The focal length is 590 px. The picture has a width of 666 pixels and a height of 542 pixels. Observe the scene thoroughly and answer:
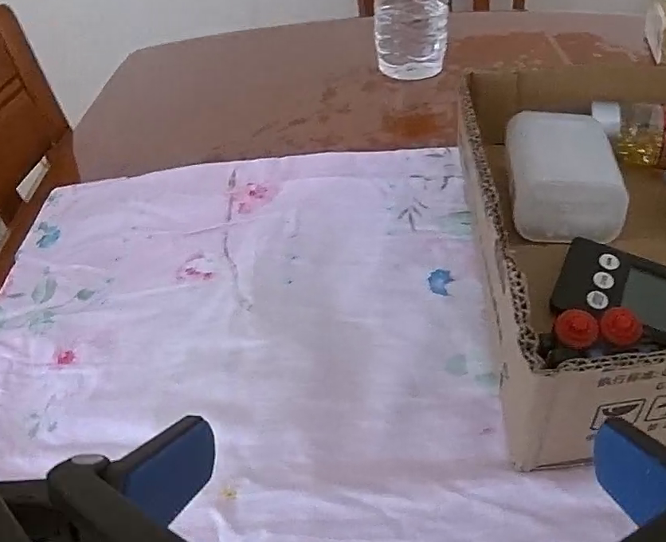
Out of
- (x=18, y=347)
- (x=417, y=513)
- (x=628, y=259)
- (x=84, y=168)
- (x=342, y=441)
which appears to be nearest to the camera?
(x=417, y=513)

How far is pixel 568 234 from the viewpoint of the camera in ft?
0.995

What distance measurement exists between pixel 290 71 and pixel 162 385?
362 millimetres

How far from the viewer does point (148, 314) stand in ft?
1.090

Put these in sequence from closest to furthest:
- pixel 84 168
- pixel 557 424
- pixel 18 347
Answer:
pixel 557 424 < pixel 18 347 < pixel 84 168

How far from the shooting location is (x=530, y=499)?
228 mm

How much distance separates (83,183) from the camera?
44.5 cm

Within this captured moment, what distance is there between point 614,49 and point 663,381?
0.471m

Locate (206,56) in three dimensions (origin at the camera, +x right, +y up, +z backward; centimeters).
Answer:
(-14.1, 23.0, -60.6)

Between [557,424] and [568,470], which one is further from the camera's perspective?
[568,470]

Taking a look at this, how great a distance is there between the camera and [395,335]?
30.1 centimetres

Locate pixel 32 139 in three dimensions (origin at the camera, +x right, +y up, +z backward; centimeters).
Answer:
(-29.4, 12.6, -51.4)

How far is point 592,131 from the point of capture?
321 millimetres

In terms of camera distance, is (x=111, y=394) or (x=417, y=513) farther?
(x=111, y=394)

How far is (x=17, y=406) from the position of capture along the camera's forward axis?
0.960ft

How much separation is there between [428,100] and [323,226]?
0.608ft

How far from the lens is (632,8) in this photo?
47.06 inches

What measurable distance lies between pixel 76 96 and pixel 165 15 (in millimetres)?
328

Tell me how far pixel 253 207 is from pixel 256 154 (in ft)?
0.249

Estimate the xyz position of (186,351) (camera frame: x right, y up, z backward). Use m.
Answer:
(-0.079, -0.042, -0.309)

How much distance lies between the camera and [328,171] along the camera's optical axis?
40.7 cm

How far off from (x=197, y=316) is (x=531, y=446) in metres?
0.192

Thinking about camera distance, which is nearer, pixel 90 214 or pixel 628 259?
pixel 628 259
